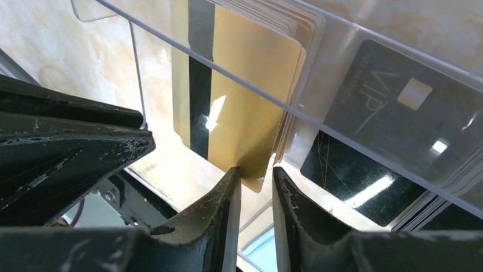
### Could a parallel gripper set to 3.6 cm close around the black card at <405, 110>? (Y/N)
N

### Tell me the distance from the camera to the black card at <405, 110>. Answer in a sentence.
In camera coordinates, the black card at <405, 110> has a depth of 11.3 cm.

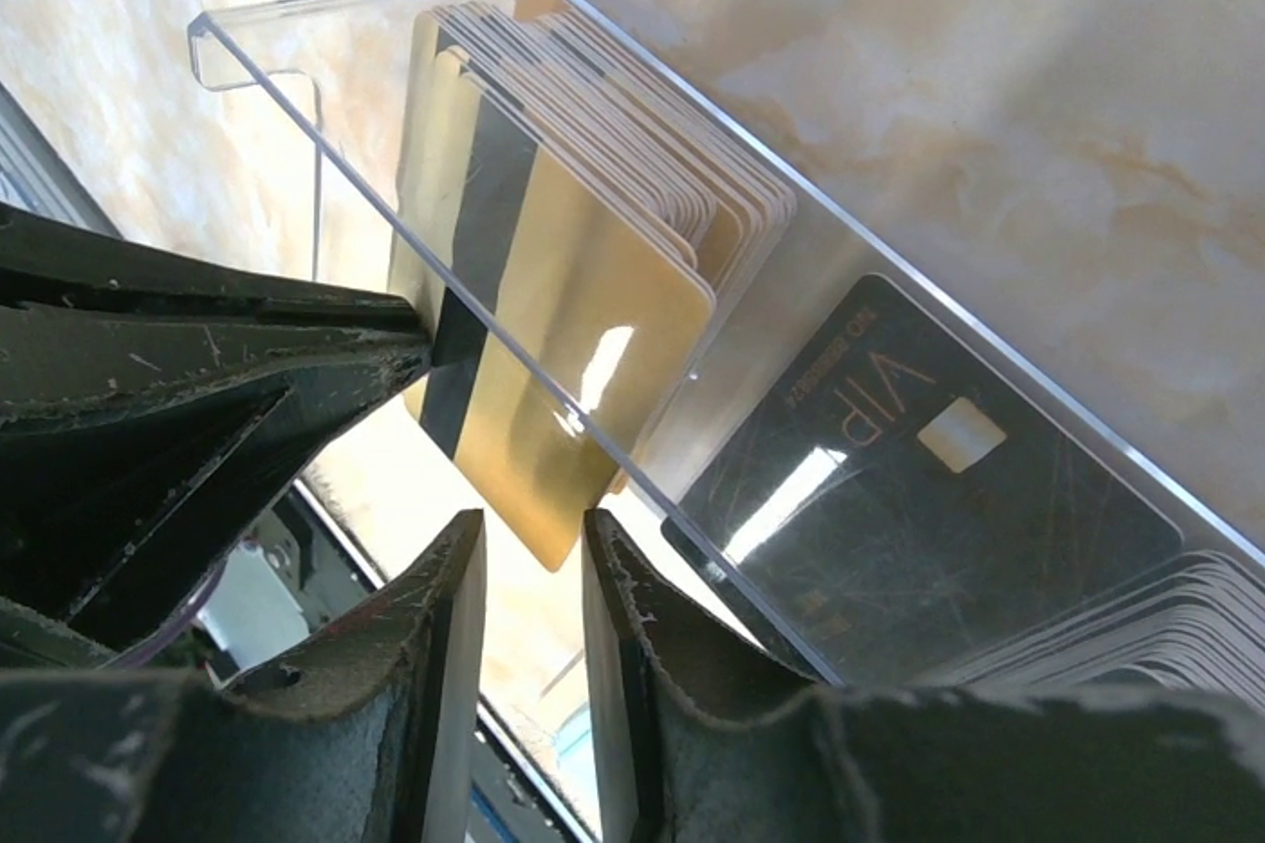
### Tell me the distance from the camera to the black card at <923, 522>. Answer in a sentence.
In camera coordinates, the black card at <923, 522> has a depth of 12.7 cm.

